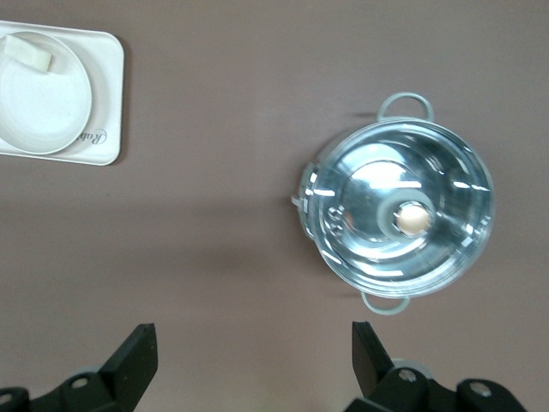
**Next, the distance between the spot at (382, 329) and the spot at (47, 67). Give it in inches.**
About 29.0 in.

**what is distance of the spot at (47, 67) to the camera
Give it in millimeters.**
About 552 mm.

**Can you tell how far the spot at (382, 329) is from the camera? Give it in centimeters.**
About 60.1 cm.

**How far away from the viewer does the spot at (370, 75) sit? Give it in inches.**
About 21.3 in.

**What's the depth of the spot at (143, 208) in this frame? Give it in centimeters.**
About 59.5 cm.

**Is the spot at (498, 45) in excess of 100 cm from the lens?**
No.

